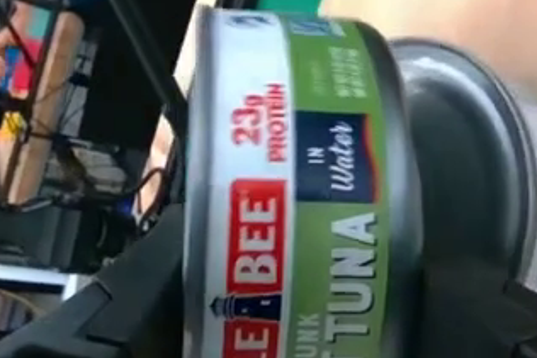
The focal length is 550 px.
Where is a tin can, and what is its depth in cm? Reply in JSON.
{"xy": [303, 211], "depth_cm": 7.6}
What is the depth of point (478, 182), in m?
0.114
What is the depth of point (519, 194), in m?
0.109
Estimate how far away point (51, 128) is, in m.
1.888
